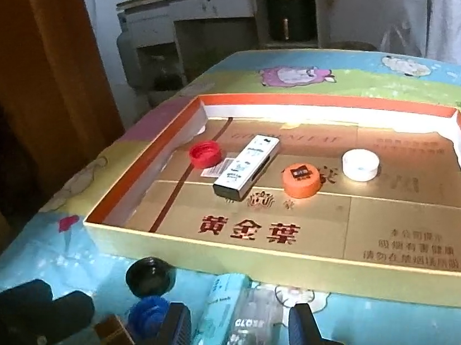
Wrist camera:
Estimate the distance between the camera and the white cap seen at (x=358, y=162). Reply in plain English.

In this image, the depth of the white cap seen at (x=358, y=162) is roughly 26.9 cm.

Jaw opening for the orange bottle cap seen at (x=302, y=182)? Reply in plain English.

For the orange bottle cap seen at (x=302, y=182), the width is 2.9 cm.

